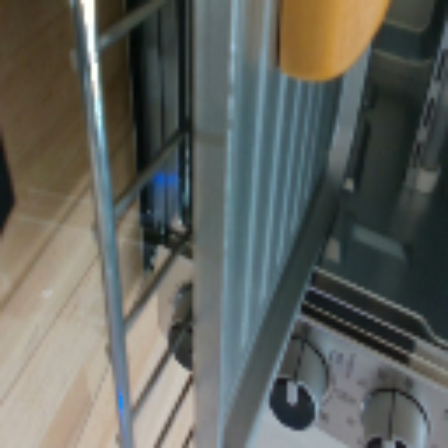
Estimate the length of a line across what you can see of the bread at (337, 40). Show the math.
Actual size ≈ 2.8 cm
Edge pixels: (281, 40), (369, 40)
Apparent size = 369 − 281 = 88 px
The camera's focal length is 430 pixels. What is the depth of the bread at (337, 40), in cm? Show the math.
Distance = focal length × actual size / apparent size = 430 × 2.8 / 88 = 13.7 cm
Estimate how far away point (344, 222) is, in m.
0.293
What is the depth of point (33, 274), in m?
0.201
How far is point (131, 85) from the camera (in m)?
0.248
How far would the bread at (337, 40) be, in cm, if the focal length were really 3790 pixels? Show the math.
Distance = focal length × actual size / apparent size = 3790 × 2.8 / 88 = 120.6 cm
